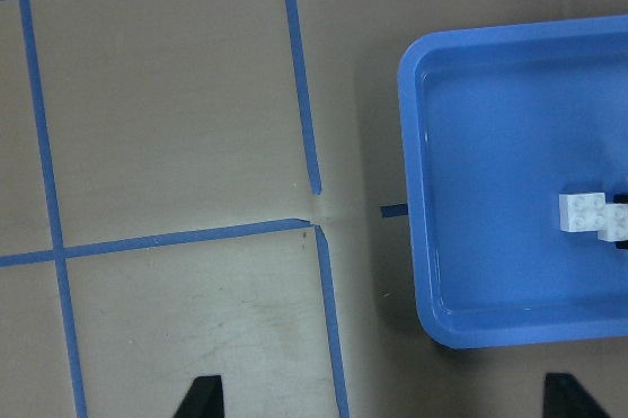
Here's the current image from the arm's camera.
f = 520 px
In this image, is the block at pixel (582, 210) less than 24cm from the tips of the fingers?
no

